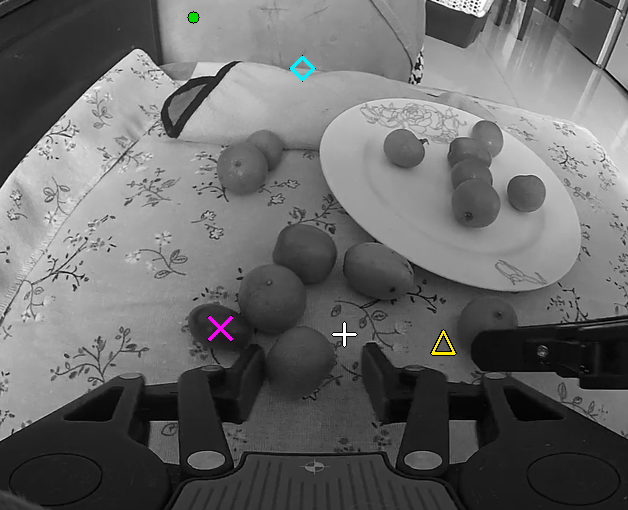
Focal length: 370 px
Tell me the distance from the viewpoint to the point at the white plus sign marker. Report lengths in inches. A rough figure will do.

7 inches

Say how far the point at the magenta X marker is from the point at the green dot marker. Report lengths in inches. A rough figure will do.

16 inches

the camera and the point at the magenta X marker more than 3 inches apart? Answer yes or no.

Yes

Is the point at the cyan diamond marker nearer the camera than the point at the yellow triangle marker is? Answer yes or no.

No

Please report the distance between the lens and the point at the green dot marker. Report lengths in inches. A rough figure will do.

14 inches

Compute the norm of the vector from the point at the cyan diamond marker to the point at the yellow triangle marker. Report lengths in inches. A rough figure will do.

14 inches

